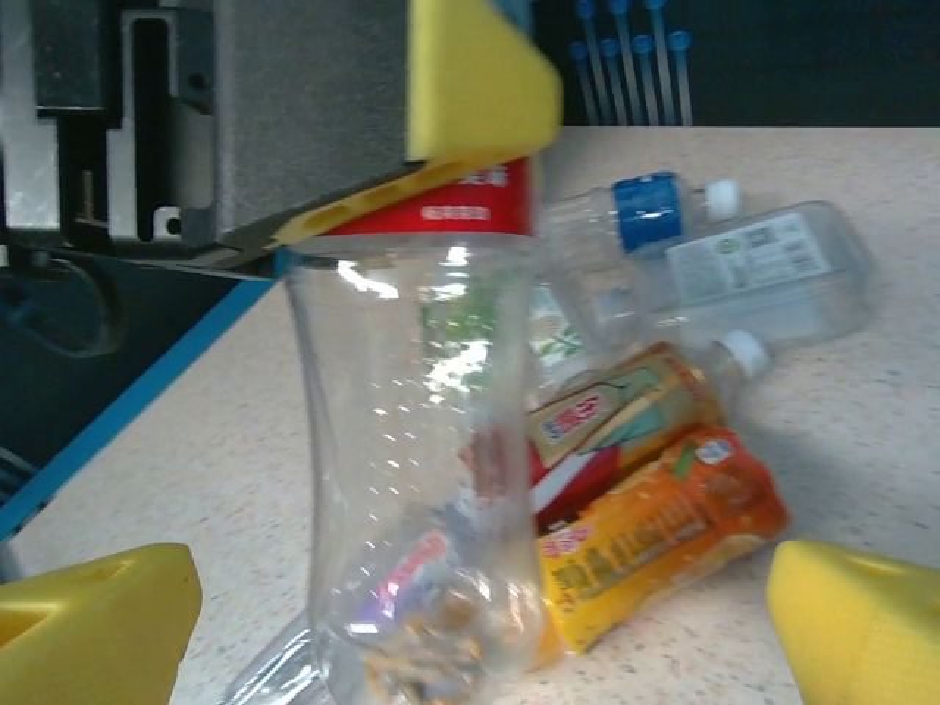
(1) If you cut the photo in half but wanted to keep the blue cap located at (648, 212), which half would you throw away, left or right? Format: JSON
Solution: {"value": "left"}
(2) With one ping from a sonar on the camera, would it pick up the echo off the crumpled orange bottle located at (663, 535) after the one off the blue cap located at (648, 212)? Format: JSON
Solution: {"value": "no"}
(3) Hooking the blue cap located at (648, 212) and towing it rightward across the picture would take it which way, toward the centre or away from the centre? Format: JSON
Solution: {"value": "away from the centre"}
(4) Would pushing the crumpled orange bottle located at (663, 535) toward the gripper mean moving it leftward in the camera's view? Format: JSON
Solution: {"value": "yes"}
